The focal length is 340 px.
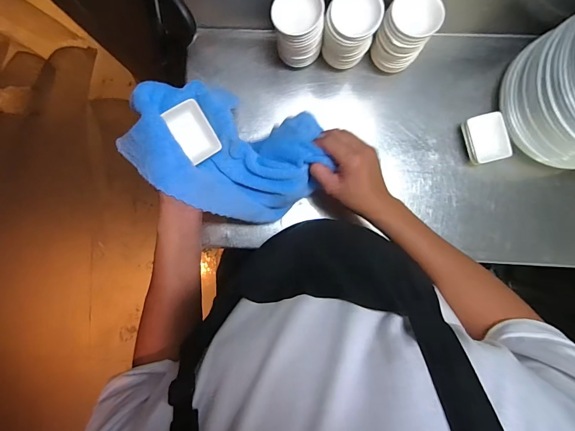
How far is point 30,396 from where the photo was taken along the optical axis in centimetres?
138.8

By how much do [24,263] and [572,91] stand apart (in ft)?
5.758

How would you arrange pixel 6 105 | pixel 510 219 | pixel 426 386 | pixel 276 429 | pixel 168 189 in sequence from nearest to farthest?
1. pixel 276 429
2. pixel 426 386
3. pixel 168 189
4. pixel 510 219
5. pixel 6 105

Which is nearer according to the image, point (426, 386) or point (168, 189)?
point (426, 386)

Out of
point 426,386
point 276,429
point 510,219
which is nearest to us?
point 276,429

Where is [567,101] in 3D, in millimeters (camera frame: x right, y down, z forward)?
(374, -154, 495)

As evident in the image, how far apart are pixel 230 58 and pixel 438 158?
1.363ft

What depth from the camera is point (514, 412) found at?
0.233 m

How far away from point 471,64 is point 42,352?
1815mm

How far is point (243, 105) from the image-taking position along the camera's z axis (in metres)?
0.611

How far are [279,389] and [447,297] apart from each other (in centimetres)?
28.1

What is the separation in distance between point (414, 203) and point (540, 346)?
12.20 inches

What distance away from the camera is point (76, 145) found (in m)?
1.419

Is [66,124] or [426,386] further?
[66,124]

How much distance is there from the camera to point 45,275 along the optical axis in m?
1.365

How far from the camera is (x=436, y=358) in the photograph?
0.854 ft

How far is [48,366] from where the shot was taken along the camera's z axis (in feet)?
4.594

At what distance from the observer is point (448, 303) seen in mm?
436

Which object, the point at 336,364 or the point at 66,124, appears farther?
the point at 66,124

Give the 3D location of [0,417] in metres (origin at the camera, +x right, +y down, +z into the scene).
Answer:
(-1.262, 0.891, 1.352)

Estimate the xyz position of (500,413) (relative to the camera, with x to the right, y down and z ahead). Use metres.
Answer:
(0.133, 0.125, 0.227)

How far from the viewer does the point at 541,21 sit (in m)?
0.583

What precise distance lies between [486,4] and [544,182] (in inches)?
12.61
